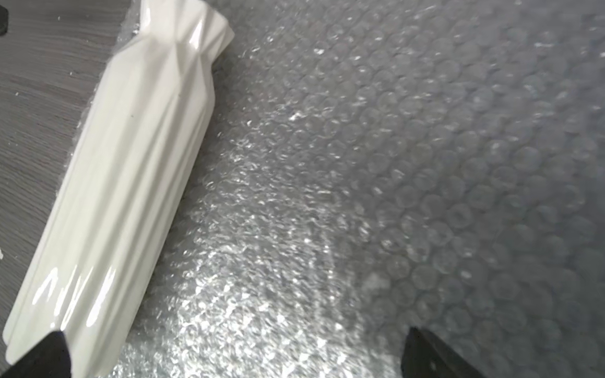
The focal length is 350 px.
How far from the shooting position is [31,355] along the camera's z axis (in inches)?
3.03

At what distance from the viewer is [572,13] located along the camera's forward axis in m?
0.151

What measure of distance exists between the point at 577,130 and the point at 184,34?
167mm

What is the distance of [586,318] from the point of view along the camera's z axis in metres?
0.147

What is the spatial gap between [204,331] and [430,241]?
12.0 centimetres

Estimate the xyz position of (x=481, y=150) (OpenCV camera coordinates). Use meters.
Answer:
(0.071, -0.016, 0.158)

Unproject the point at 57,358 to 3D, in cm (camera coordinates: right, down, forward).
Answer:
(-6.2, 4.0, 8.5)

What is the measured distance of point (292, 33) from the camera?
187mm

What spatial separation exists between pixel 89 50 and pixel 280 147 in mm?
184

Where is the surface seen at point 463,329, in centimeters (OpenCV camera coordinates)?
(6.1, 5.0, 15.7)

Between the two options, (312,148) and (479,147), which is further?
(312,148)

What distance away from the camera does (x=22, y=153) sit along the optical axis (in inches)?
10.10

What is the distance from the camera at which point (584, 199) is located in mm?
147

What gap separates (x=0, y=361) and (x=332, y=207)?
26.7 centimetres

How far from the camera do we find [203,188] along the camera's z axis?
196 millimetres

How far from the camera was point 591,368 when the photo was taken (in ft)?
0.478

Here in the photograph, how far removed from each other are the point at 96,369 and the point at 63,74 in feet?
0.693

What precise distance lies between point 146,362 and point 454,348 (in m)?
0.157

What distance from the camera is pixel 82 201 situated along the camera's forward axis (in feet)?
0.496

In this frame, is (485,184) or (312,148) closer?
(485,184)
